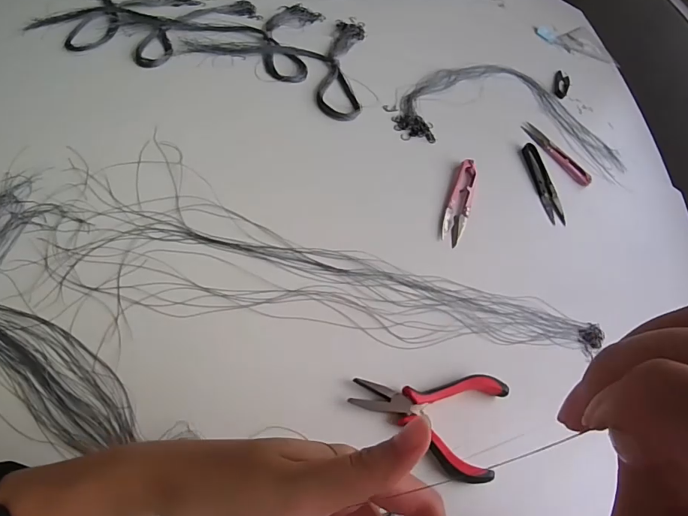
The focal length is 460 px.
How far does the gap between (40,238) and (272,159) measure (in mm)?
196

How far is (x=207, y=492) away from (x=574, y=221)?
44.9 centimetres

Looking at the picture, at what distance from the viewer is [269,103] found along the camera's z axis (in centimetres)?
41.0

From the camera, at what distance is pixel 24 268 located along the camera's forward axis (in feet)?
0.899

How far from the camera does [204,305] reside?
0.988 feet

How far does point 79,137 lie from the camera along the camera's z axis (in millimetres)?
342

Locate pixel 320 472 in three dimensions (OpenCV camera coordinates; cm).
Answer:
(-0.6, 7.1, 14.3)

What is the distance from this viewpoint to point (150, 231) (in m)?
0.317

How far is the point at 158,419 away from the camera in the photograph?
10.06 inches

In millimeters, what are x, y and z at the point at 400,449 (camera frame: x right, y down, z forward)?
(21, 64, 146)

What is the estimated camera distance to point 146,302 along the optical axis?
0.291 metres

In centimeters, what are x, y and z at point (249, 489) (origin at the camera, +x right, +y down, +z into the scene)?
(-2.9, 7.6, 13.7)

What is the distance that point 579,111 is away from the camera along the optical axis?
0.607 m

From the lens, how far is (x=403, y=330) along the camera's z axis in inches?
13.29
